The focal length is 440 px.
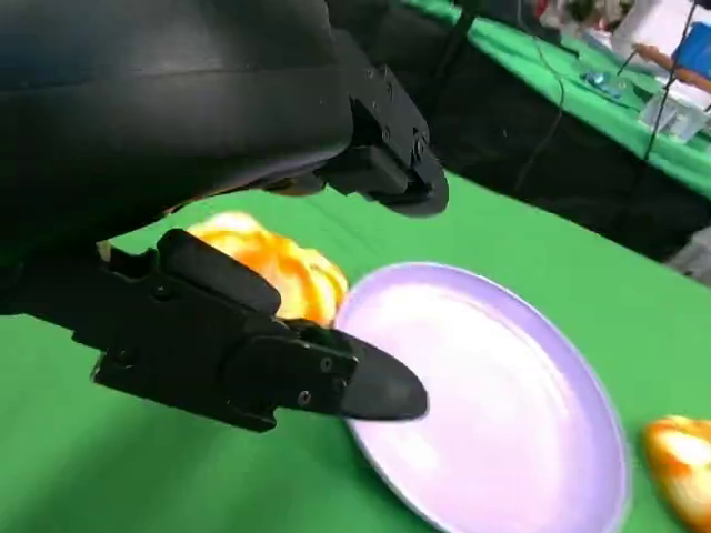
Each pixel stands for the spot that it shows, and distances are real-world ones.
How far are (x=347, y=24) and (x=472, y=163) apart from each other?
357mm

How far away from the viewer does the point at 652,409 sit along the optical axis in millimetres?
350

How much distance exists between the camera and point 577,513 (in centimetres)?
24.5

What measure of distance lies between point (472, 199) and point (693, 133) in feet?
1.978

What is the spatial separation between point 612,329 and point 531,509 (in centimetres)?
23.9

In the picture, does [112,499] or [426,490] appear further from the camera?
[426,490]

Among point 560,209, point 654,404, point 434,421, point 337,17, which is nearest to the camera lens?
point 434,421

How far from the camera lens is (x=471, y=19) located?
0.776 m

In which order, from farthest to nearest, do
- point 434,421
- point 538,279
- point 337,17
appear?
point 337,17 > point 538,279 > point 434,421

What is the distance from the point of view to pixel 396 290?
0.317m

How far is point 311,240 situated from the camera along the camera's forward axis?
13.74 inches

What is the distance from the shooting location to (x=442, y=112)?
2.802 ft

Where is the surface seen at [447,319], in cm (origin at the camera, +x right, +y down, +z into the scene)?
(6.3, 3.8, 32.4)

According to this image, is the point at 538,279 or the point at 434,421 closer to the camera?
the point at 434,421

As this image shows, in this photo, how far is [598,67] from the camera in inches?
40.03

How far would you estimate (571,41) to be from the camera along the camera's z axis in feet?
3.617

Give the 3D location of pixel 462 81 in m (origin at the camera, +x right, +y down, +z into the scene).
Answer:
(0.189, -0.350, 0.814)

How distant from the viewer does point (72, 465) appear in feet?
0.601

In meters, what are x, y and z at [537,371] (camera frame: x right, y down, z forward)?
(0.129, 0.076, 0.320)

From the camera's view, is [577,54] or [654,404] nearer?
[654,404]

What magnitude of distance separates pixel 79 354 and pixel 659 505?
0.358 metres

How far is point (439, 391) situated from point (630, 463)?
0.148 m

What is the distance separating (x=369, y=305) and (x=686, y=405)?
29.5 cm
